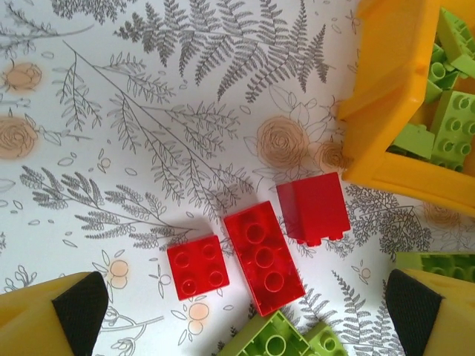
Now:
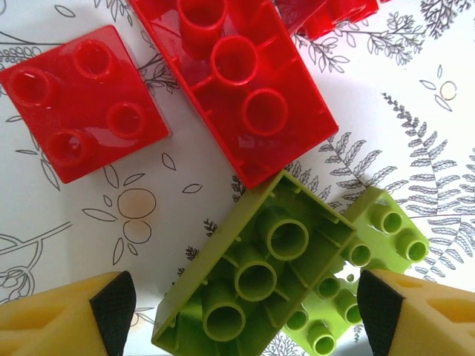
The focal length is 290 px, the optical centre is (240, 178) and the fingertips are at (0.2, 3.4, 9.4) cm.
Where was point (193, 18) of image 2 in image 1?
[250, 237]
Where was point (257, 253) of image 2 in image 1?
[257, 350]
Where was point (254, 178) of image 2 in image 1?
[264, 312]
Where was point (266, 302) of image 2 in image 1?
out of view
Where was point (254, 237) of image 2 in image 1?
[257, 341]
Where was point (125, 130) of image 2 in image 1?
[214, 282]
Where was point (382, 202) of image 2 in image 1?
[326, 331]
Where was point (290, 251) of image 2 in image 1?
[276, 352]
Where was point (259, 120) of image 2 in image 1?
[271, 284]
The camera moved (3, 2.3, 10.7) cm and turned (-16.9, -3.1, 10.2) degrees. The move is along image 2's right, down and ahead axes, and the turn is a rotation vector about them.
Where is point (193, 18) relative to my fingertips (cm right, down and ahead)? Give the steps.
Match in image 1: (250, 237)
Lens distortion: small
Corrected for the turn = (250, 237) rotated by (16.9, 3.1, -10.2) degrees = (268, 147)
Disparity in y = 147 - 18 = 129 px
Pixels from centre = 147 - 178 = -31 px
Depth = (focal length × move down - pixels from centre × move ahead) / disparity = (290 × 2.3 - (-31) × 10.7) / 129 = (667 - (-331.7)) / 129 = 998.7 / 129 = 7.7 cm
Right of the camera = (x - centre x) × depth / focal length = (193 - 240) × 7.7 / 290 = -1.2 cm
Down from the camera = (y - centre y) × depth / focal length = (18 - 178) × 7.7 / 290 = -4.2 cm
Offset = (right, down, depth) - fingertips = (-1.2, -4.2, 7.7) - (0.2, 3.4, 9.4) = (-1.4, -7.6, -1.7) cm
Would the fingertips close on that exact spot? no
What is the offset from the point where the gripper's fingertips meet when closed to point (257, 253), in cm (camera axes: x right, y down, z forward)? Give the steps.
Match in image 1: (257, 350)
Lens distortion: small
Corrected for the turn = (257, 350) rotated by (16.9, 3.1, -10.2) degrees = (290, 244)
Disparity in x = 290 - 257 = 33 px
Pixels from centre = 290 - 240 = 50 px
Depth = (focal length × move right - pixels from centre × move ahead) / disparity = (290 × 3 - 50 × 10.7) / 33 = (870 - 535) / 33 = 335 / 33 = 10.2 cm
Right of the camera = (x - centre x) × depth / focal length = (257 - 240) × 10.2 / 290 = 0.6 cm
Down from the camera = (y - centre y) × depth / focal length = (253 - 178) × 10.2 / 290 = 2.6 cm
Offset = (right, down, depth) - fingertips = (0.6, 2.6, 10.2) - (0.2, 3.4, 9.4) = (0.4, -0.8, 0.8) cm
Would the fingertips close on that exact spot? maybe
